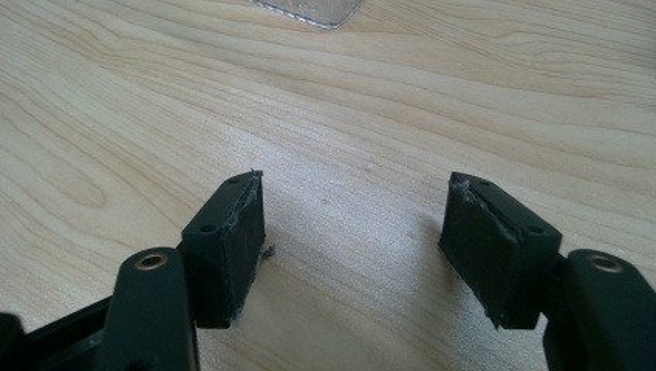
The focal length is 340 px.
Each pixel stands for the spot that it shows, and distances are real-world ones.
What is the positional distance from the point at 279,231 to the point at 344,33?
0.329 feet

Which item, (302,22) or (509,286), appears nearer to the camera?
(509,286)

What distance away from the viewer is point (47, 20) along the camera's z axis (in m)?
0.160

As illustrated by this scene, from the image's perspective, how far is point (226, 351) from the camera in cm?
9.2

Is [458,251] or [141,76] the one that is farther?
[141,76]

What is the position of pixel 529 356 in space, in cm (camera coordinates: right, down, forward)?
(5.5, 4.7, 9.1)

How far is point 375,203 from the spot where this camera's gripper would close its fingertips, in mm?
7

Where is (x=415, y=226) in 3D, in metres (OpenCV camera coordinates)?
(0.029, 0.013, 0.109)

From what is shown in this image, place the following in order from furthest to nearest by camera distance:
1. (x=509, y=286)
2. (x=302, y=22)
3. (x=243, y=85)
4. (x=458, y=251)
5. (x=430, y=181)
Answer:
(x=302, y=22), (x=243, y=85), (x=430, y=181), (x=458, y=251), (x=509, y=286)

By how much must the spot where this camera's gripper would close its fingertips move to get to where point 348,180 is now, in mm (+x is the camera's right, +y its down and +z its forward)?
(-1, -8, 5)

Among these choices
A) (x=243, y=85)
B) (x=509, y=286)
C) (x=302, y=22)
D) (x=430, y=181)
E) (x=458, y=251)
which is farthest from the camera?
(x=302, y=22)

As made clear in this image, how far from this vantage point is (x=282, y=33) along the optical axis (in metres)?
0.156

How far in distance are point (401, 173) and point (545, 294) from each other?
0.060 meters

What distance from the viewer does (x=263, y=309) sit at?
97 mm

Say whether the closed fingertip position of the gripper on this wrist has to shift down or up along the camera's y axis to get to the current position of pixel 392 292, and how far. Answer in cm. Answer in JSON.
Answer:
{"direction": "down", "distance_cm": 2.5}

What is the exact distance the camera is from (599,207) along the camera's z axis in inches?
4.45

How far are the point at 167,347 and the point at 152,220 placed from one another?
74 millimetres

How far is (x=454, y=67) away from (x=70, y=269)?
0.525ft

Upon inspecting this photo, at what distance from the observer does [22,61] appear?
0.482ft

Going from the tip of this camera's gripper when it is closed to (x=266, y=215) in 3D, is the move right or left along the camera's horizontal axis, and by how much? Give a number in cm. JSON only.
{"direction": "left", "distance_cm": 2.9}

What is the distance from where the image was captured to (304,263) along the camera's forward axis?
104 millimetres

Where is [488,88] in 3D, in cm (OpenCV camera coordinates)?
(6.7, -4.0, 13.9)

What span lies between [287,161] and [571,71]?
129 mm

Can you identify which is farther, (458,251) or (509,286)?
(458,251)

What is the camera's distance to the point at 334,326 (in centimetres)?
9.5

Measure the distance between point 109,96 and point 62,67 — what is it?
0.102 ft

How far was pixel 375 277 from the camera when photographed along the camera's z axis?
4.00 inches
